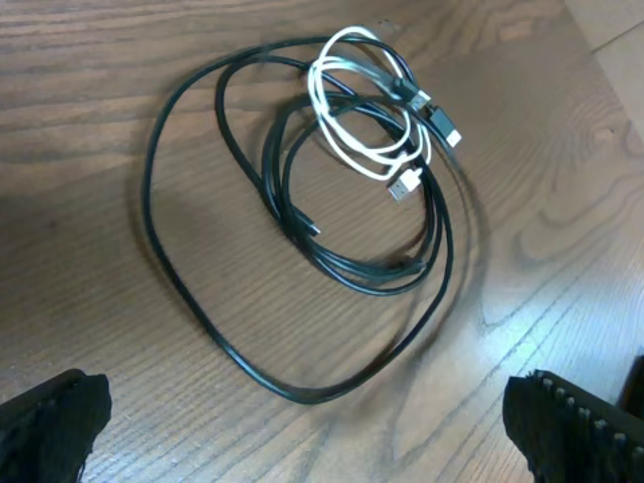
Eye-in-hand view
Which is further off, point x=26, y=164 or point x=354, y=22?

point x=354, y=22

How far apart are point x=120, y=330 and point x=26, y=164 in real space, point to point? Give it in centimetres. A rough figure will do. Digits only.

9

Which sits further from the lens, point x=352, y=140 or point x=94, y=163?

point x=352, y=140

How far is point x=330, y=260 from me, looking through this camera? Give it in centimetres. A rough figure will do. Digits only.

28

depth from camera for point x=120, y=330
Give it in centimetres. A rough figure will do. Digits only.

20

